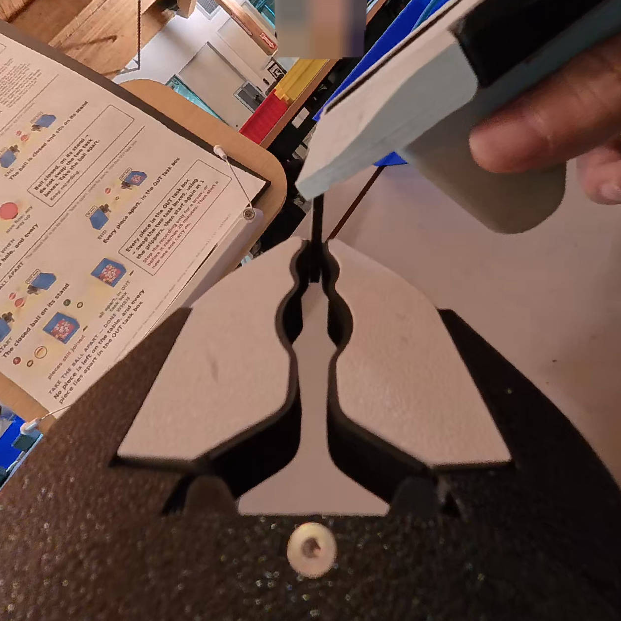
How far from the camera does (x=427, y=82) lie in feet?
0.28

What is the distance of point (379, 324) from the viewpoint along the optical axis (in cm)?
9.0

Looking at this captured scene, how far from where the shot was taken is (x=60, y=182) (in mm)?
402

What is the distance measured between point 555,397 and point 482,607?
0.14 m

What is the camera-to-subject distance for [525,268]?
21.5cm

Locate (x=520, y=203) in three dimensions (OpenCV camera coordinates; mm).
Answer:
(57, -30, 106)

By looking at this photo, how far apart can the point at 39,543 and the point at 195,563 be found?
0.075 feet

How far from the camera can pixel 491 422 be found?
70mm

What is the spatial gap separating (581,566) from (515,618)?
0.01 m

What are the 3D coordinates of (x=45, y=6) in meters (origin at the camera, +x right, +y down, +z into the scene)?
(-3.036, -3.511, 4.307)

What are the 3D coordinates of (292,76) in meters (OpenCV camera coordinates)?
(-0.078, -1.079, 1.725)

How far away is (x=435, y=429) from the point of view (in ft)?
0.23

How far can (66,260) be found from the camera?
38.6 centimetres

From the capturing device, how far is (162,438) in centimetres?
6.9

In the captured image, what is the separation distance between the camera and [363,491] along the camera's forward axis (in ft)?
0.70
